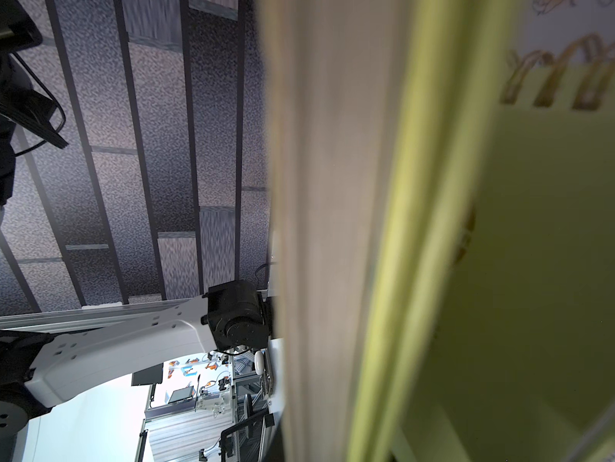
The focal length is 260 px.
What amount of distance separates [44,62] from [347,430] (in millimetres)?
631

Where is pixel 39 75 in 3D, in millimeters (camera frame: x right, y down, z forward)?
(-424, -230, 441)

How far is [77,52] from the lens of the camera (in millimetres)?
437

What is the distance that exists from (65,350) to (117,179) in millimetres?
328

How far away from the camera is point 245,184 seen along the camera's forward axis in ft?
2.046

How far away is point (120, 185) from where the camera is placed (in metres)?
0.549

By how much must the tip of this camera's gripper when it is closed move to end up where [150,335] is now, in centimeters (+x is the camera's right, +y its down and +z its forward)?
(-20.2, 7.1, 24.2)

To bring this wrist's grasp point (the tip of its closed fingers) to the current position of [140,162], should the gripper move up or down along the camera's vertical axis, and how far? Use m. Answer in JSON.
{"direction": "up", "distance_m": 0.178}

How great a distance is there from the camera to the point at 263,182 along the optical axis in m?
0.634

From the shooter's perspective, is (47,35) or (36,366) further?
(47,35)

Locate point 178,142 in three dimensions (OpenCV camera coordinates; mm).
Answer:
(-257, -166, 540)

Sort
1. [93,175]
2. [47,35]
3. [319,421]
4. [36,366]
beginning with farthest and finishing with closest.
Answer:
1. [93,175]
2. [47,35]
3. [36,366]
4. [319,421]

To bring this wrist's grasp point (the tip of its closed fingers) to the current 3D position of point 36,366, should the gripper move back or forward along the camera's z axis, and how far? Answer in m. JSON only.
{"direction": "forward", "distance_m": 0.220}

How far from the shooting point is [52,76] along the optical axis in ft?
1.455

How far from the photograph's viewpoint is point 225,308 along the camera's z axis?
1.191 feet

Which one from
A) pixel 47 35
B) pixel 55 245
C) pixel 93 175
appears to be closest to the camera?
pixel 47 35

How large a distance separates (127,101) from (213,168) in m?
0.176

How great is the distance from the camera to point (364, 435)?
6.1 centimetres

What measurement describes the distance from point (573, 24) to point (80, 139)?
0.654 meters

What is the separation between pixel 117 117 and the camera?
0.493 m

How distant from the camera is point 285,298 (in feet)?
0.301

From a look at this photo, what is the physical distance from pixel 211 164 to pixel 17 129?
299 mm

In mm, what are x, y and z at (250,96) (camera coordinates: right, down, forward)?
(-114, -254, 536)

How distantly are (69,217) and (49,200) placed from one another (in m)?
0.041

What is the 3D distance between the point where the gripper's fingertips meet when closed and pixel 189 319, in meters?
0.307
